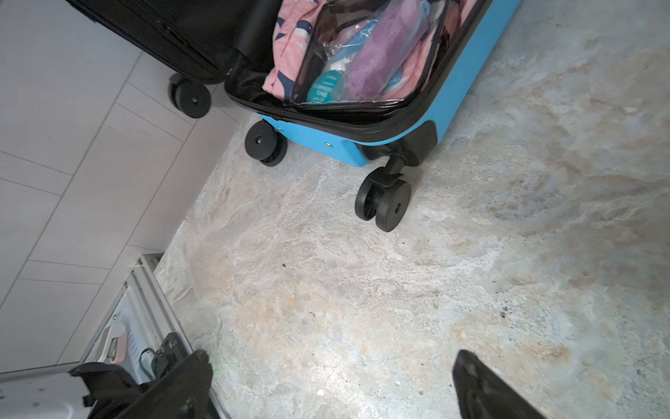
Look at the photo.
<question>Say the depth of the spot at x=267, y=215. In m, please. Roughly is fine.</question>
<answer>I'd say 0.42 meters.</answer>
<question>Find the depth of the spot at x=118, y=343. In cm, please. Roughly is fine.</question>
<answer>Depth: 47 centimeters.</answer>
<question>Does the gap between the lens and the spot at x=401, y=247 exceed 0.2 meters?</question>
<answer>yes</answer>
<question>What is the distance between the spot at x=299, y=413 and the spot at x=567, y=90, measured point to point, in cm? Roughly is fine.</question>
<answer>It's about 45 centimeters.</answer>
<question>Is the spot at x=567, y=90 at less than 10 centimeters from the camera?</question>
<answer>no</answer>
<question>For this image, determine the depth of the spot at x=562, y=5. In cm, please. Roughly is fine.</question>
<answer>30 centimeters or so.</answer>
